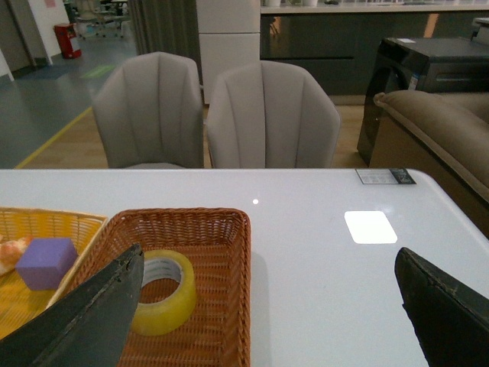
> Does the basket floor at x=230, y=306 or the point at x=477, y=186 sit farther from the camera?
The point at x=477, y=186
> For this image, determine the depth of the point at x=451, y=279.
8.1 centimeters
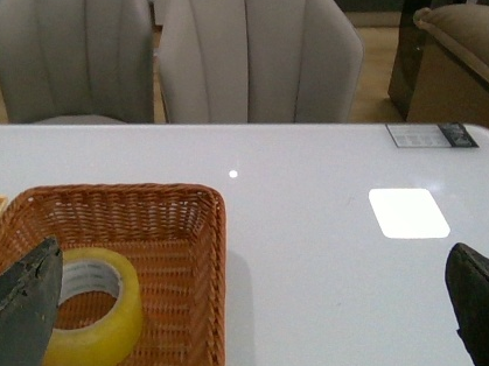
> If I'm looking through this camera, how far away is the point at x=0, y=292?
7.9 centimeters
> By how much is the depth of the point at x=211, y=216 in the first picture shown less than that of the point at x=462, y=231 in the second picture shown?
9.5 centimeters
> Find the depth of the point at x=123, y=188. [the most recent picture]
53.7 centimeters
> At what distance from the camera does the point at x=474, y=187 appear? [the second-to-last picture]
96.6 centimeters
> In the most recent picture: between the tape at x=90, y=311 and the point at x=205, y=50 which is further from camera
The point at x=205, y=50
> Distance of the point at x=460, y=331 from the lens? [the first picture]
7.3 centimeters
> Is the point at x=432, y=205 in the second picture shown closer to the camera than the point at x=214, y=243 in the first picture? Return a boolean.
False
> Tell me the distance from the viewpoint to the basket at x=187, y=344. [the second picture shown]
45.2 centimeters
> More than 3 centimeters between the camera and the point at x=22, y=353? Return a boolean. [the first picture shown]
True
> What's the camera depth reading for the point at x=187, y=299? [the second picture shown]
49.4 centimeters
